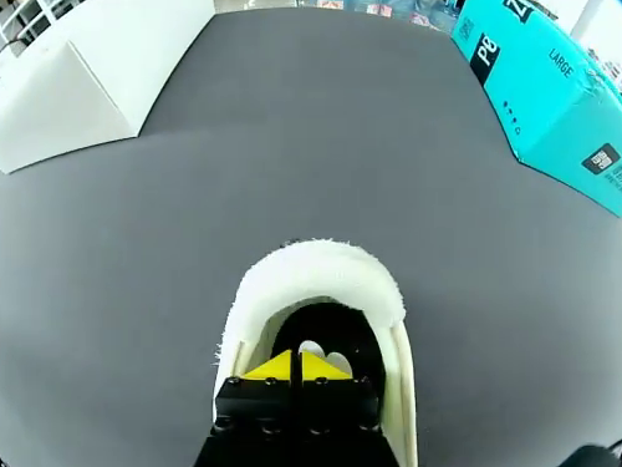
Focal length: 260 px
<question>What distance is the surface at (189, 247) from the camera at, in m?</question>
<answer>Approximately 0.178 m.</answer>
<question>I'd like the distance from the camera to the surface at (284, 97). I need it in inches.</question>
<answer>9.0 in or so.</answer>
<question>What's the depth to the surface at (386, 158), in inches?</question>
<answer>8.2 in or so.</answer>
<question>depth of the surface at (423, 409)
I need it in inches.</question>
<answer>5.7 in, roughly.</answer>
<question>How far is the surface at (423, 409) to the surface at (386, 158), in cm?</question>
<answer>Looks like 19.9 cm.</answer>
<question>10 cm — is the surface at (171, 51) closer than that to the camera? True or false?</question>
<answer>false</answer>
